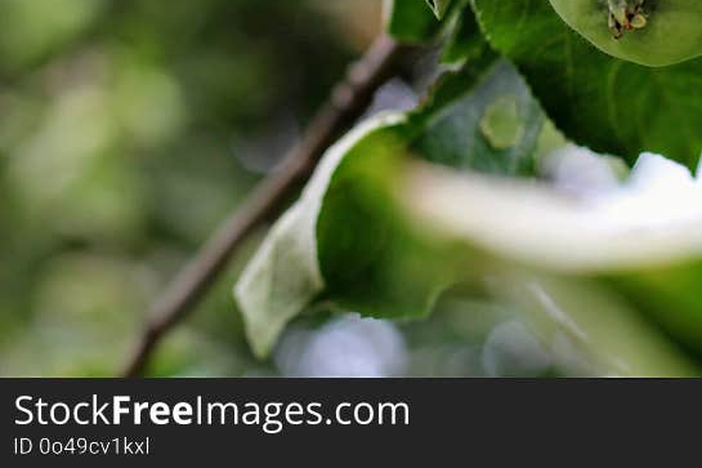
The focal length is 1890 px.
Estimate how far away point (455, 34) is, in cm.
35.2
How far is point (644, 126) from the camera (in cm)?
32.8
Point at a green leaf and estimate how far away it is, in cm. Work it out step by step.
Position in the image: (367, 210)
Edge pixels: (249, 334), (519, 79)
Size in pixels = sqrt((519 - 249)^2 + (334 - 79)^2) = 371 px
Real size: about 6.7 cm
Distance = focal length * real size / size in pixels = 1890 * 6.7 / 371 = 34.1 cm
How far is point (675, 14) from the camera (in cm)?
25.9
